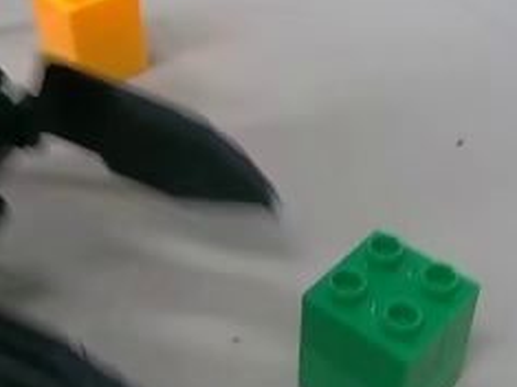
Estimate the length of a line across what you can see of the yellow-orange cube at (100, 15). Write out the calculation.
Physical size: about 3.9 cm
Opposite edges: (37, 29), (138, 7)
Size in pixels = sqrt((138 - 37)^2 + (29 - 7)^2) = 103 px
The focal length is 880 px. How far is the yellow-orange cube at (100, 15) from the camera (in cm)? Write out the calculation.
Depth = focal length * physical size / size in pixels = 880 * 3.9 / 103 = 33.3 cm
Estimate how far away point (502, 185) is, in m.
0.27
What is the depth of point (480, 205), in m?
0.27
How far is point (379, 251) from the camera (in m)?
0.21
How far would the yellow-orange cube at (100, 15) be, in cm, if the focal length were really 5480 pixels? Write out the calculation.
Depth = focal length * physical size / size in pixels = 5480 * 3.9 / 103 = 207.5 cm
